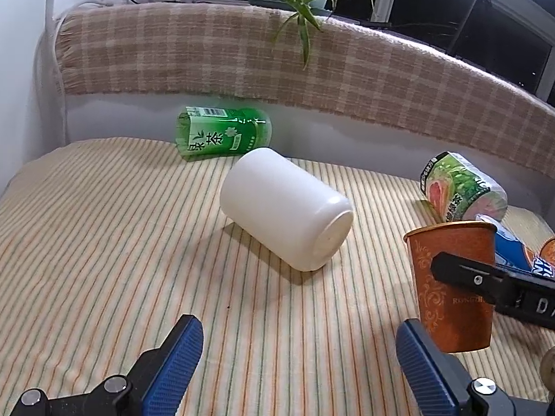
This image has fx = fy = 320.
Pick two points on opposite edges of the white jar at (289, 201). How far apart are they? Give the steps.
Actual size ≈ 6.7 cm
Edge pixels: (260, 242), (309, 174)
Apparent size = √((309 - 260)² + (242 - 174)²) = 84 px
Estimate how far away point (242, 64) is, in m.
0.372
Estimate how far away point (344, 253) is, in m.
0.297
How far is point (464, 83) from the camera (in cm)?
38.5
